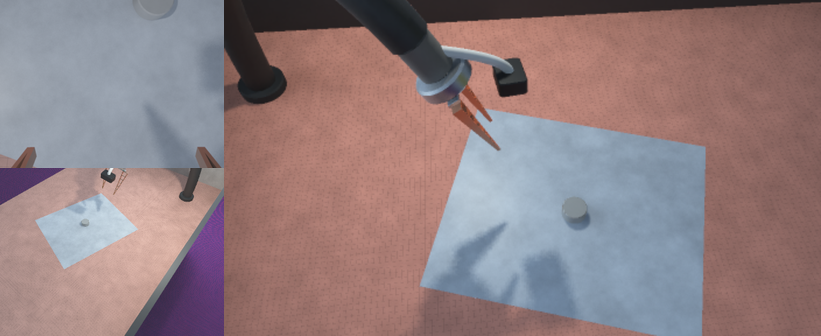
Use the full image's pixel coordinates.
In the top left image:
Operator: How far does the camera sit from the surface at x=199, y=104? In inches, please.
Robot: About 10.9 in.
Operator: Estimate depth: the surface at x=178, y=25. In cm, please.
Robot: The surface at x=178, y=25 sits about 27.3 cm away.
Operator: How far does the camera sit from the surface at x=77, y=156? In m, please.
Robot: The surface at x=77, y=156 sits about 0.253 m away.
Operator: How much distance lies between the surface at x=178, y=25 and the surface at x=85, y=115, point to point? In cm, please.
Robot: Best guess: 15.4 cm.
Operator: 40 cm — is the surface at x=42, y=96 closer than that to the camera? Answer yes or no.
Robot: yes
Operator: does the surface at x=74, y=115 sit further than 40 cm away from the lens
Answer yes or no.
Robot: no
